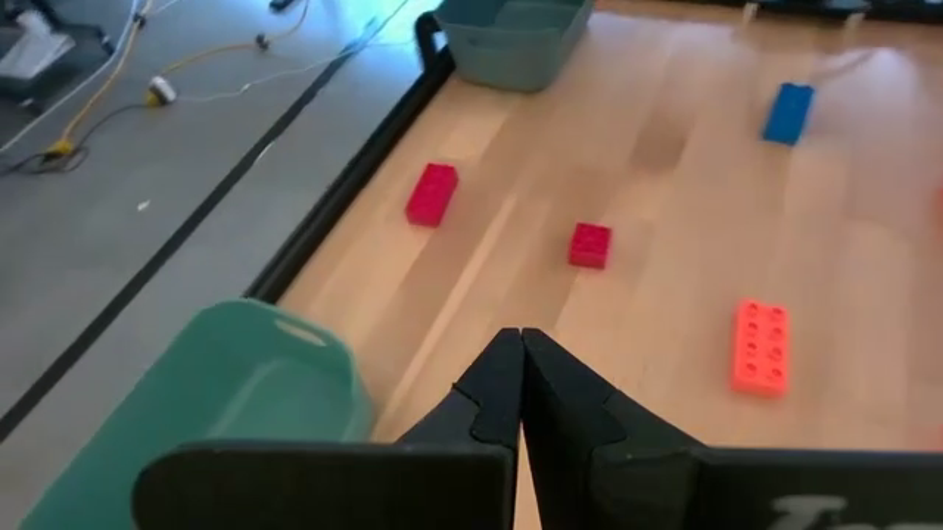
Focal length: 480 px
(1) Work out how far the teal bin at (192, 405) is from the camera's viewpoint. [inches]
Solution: 13.9
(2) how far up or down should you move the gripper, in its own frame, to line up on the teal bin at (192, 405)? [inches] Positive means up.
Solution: -6.3
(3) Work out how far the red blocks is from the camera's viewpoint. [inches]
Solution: 18.3
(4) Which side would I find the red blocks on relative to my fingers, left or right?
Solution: left
